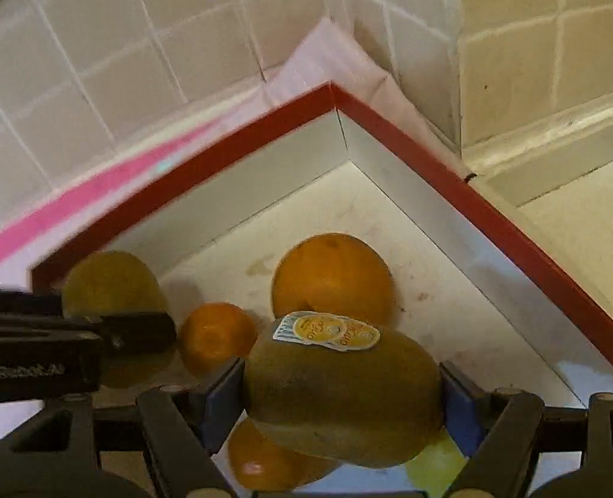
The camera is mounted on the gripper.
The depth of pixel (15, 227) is 358 mm.
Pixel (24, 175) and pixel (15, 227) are 50 mm apart.
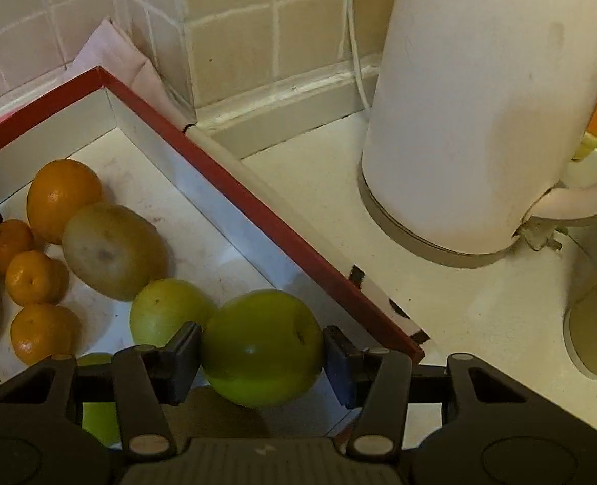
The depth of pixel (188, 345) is 113 mm.
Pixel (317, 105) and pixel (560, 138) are 230 mm apart.
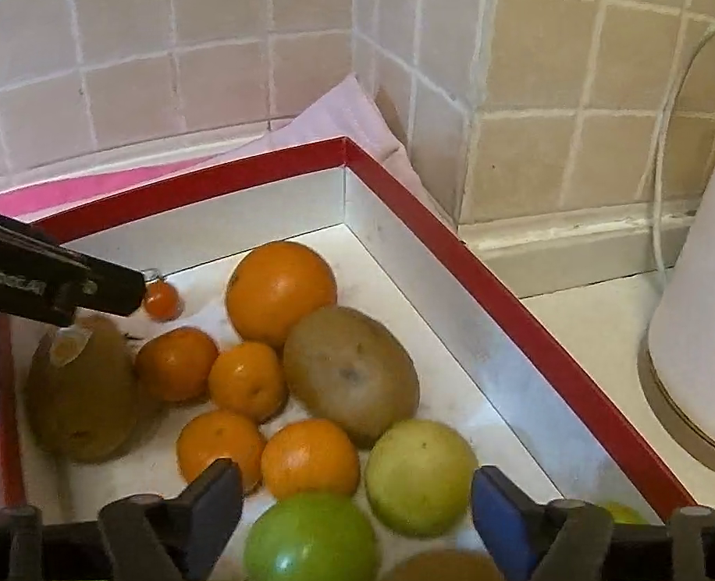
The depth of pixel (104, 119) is 423 mm.
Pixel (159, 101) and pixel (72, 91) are 73 mm apart.
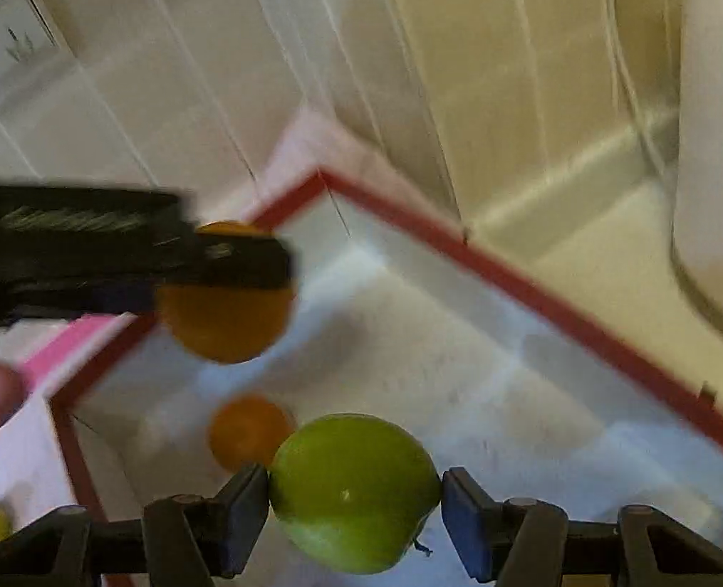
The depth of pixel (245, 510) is 104 mm.
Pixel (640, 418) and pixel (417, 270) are 156 mm apart.
